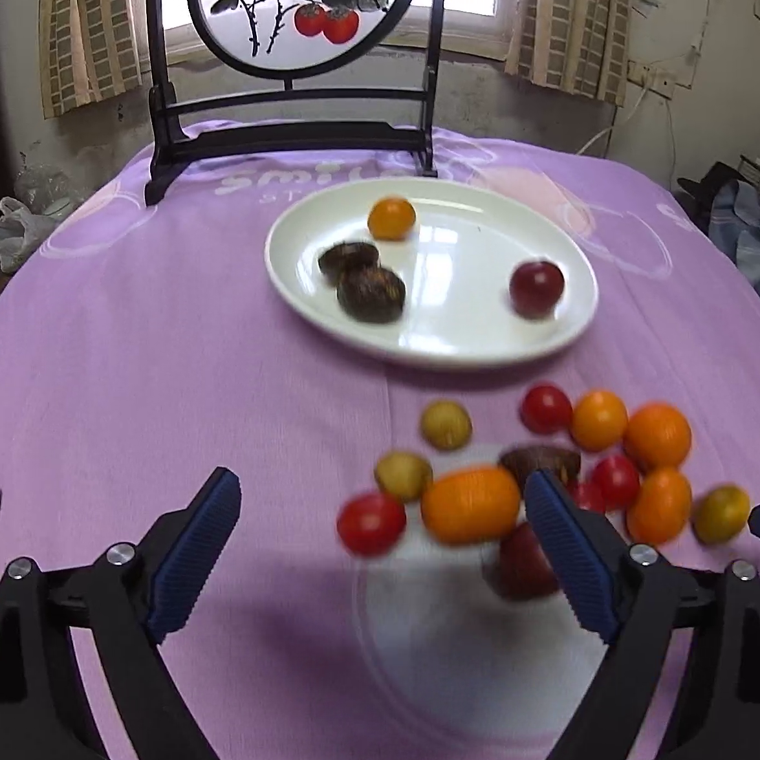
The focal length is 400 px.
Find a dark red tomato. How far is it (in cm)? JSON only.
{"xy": [371, 521], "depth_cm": 15.9}
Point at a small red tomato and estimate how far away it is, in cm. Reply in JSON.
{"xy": [547, 410], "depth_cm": 20.8}
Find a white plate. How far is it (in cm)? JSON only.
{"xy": [471, 235], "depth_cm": 35.0}
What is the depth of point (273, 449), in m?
0.204
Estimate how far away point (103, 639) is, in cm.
4.4
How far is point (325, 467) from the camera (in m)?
0.200
